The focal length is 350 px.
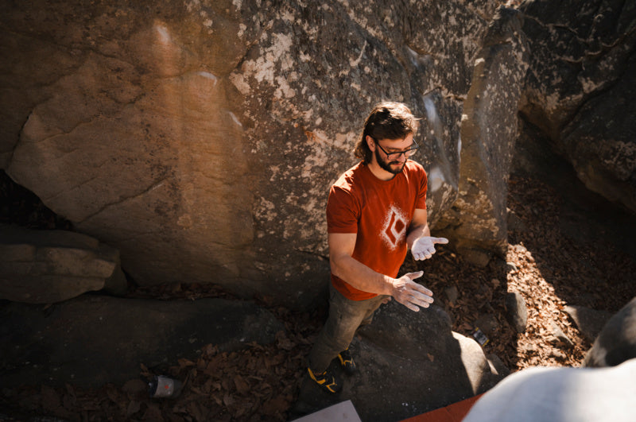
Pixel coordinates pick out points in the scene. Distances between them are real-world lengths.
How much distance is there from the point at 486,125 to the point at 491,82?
0.71 metres

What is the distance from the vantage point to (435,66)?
13.8 ft

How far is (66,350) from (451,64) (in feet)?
16.3

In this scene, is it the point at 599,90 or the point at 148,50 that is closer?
the point at 148,50

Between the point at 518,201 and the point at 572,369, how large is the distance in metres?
6.54

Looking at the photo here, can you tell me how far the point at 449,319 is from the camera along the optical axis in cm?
392

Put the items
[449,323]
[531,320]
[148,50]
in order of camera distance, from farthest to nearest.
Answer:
1. [531,320]
2. [449,323]
3. [148,50]

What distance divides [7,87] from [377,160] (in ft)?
8.94

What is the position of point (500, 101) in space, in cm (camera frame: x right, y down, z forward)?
(279, -168, 536)

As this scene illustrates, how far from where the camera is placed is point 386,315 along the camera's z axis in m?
3.65

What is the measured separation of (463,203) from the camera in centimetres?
494

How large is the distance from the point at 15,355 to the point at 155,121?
2.05 metres

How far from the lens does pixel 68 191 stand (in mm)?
2934

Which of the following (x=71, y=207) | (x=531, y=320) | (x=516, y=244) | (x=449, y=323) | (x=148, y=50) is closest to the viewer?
(x=148, y=50)

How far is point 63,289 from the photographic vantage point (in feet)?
9.40

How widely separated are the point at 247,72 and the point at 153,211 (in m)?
1.46

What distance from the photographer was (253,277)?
3.46 m

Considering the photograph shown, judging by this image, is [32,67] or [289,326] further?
[289,326]

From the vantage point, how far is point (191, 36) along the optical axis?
8.23 ft

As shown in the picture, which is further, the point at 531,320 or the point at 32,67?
the point at 531,320

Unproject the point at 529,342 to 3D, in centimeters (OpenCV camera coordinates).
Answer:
(269, 167, 446)

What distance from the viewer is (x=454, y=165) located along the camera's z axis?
4375mm

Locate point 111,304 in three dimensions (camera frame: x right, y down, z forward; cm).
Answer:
(-178, 81, 303)
